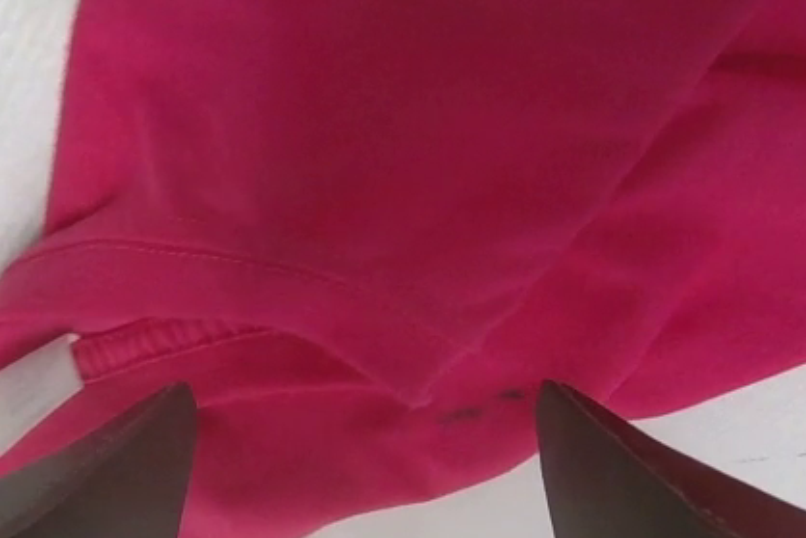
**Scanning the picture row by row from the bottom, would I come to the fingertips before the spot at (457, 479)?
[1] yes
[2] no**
2

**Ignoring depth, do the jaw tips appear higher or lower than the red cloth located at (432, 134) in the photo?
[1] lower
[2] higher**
1

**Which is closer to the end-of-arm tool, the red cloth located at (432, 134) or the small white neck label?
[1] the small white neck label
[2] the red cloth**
2

